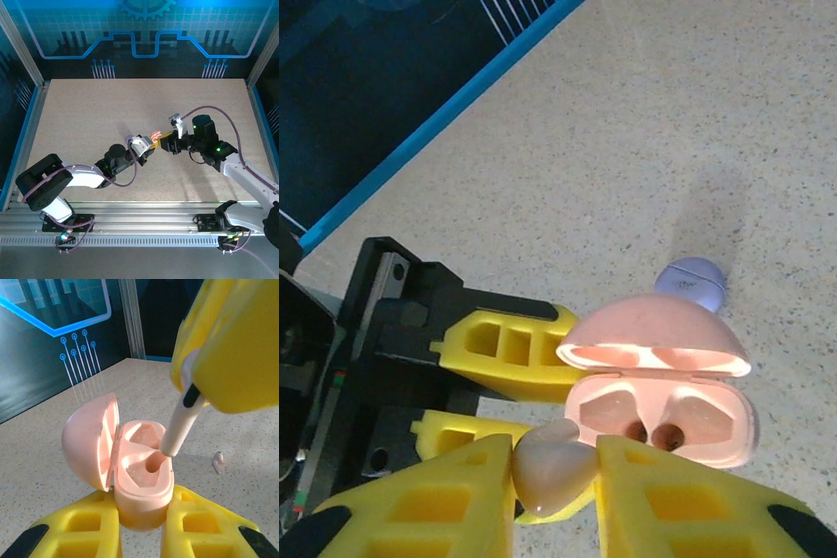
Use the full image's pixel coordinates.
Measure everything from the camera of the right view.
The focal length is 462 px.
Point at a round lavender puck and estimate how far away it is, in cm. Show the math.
Pixel: (693, 282)
Endpoints: (663, 269), (726, 291)
Apparent size = sqrt((726 - 663)^2 + (291 - 269)^2) = 67 px
Actual size ≈ 4.6 cm
Depth = focal length * actual size / apparent size = 462 * 4.6 / 67 = 31.7 cm
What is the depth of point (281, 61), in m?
0.585
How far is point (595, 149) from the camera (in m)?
0.478
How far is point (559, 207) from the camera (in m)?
0.455
